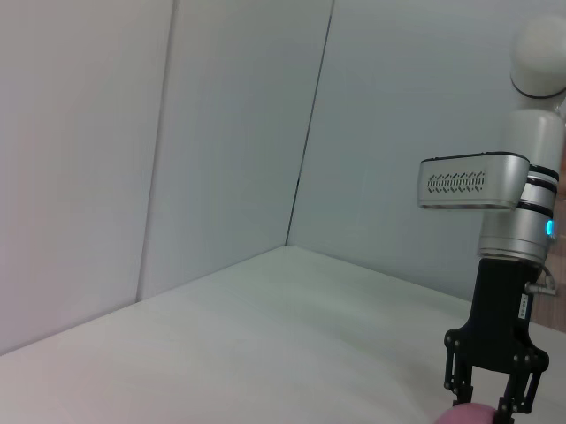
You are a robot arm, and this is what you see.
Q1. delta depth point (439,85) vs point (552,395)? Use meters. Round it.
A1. 0.24 m

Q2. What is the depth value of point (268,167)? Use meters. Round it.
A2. 0.82 m

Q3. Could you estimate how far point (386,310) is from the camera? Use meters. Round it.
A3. 0.74 m

